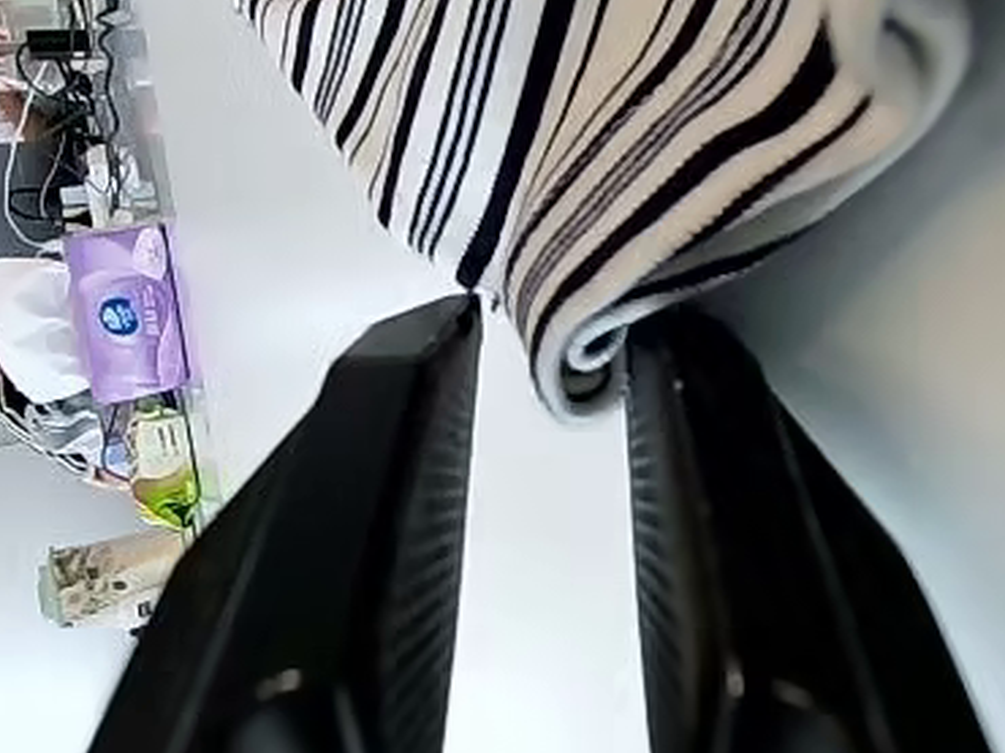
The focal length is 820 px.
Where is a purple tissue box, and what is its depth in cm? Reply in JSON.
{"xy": [120, 270], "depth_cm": 66.4}
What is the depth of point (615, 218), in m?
0.082
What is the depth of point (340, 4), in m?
0.162
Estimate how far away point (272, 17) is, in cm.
19.3
